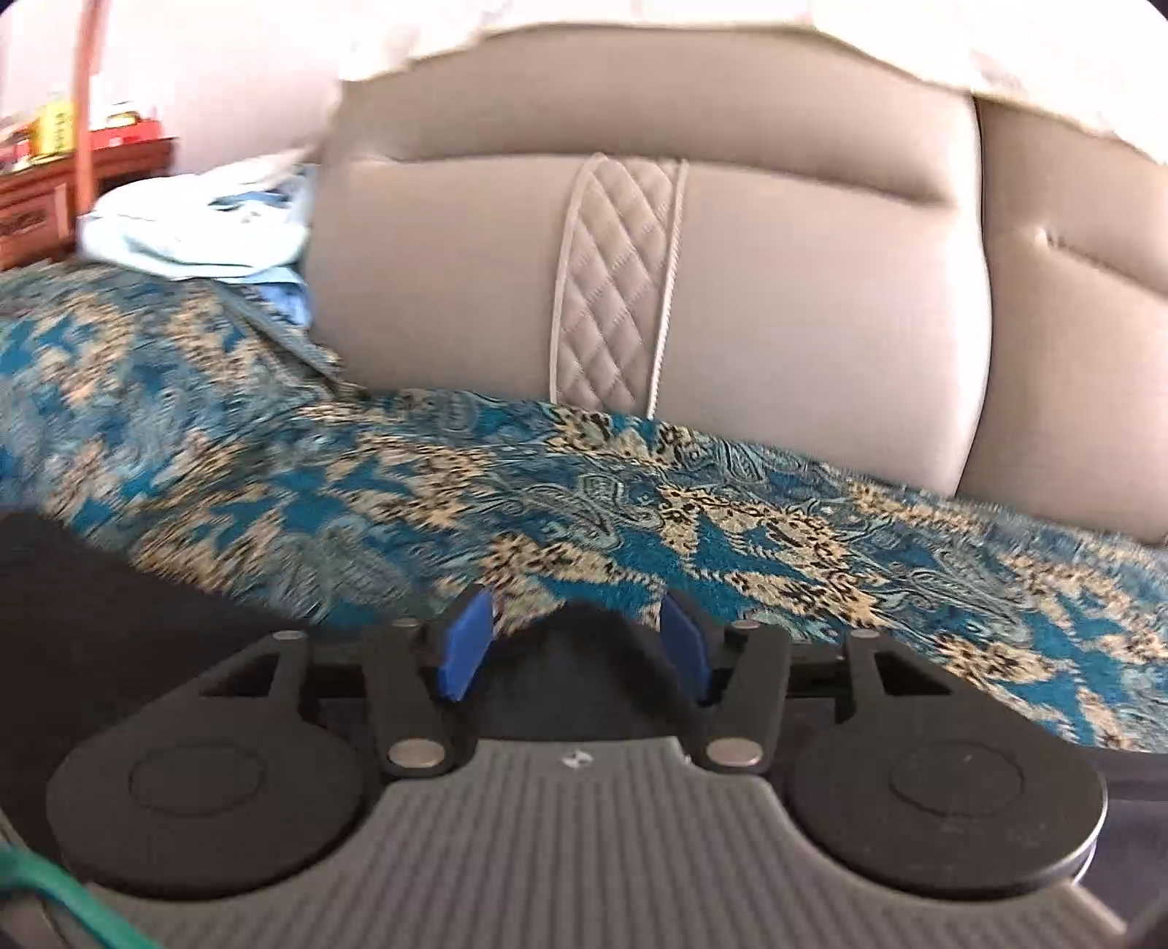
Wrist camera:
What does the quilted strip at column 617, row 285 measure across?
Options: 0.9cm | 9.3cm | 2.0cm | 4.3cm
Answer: 9.3cm
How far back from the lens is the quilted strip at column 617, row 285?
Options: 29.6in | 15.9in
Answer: 15.9in
